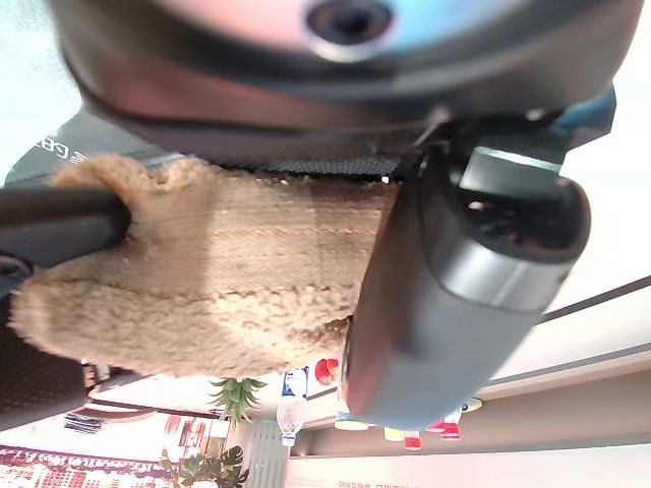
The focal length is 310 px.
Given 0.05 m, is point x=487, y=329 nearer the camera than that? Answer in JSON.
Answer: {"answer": false}
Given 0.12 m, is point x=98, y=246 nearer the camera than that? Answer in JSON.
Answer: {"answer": true}
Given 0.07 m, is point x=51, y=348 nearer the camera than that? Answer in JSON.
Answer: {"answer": false}
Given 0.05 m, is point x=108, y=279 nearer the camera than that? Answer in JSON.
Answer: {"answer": false}
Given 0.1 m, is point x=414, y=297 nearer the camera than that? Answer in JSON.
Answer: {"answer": true}
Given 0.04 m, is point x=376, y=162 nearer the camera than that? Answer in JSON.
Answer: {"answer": false}
